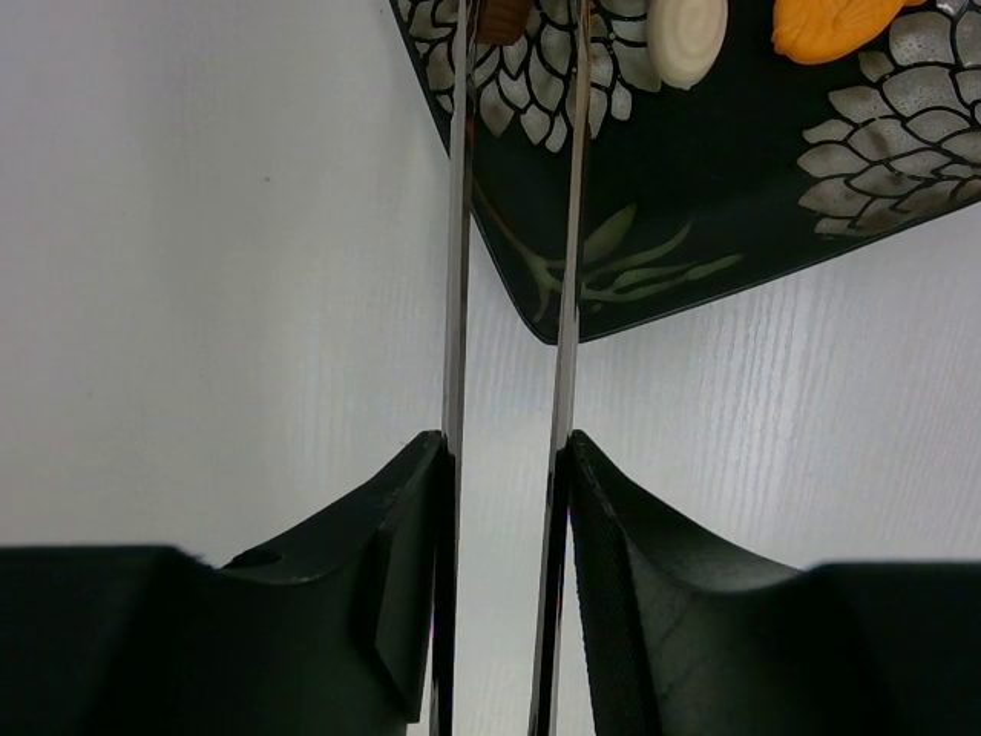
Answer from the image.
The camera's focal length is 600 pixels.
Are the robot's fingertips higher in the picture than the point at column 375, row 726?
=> Yes.
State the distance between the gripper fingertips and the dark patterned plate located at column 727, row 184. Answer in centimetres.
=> About 14.0 cm from the dark patterned plate.
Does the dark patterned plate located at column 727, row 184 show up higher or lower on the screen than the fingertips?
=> In the photo, the dark patterned plate located at column 727, row 184 appears higher than the fingertips.
